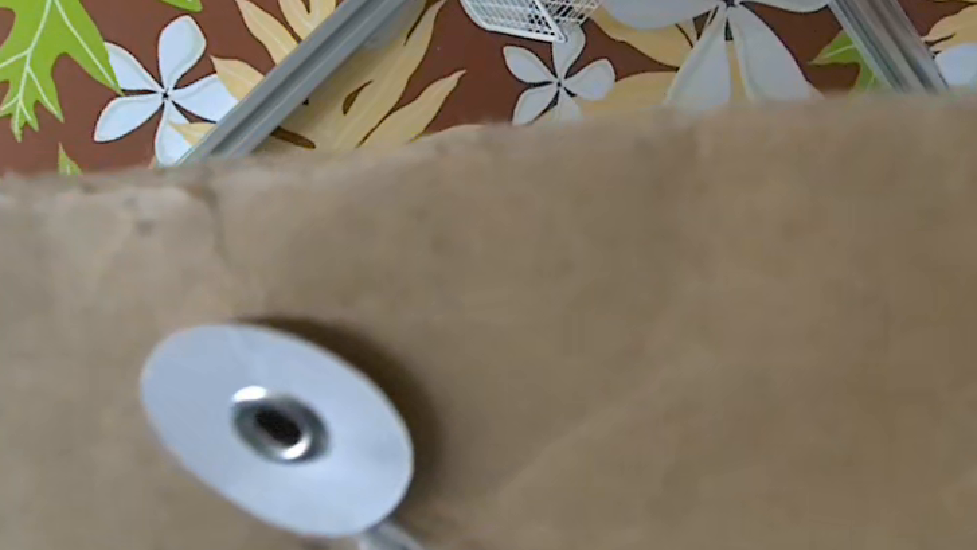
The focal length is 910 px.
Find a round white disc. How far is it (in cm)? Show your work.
Pixel: (269, 416)
Opposite edges: (153, 348), (399, 500)
Apparent span = sqrt((399 - 153)^2 + (500 - 348)^2) = 289 px
True span: about 2.6 cm
Distance from the camera = focal length * true span / apparent span = 910 * 2.6 / 289 = 8.2 cm
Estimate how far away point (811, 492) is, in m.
0.076
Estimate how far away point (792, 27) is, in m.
0.843
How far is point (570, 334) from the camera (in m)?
0.075
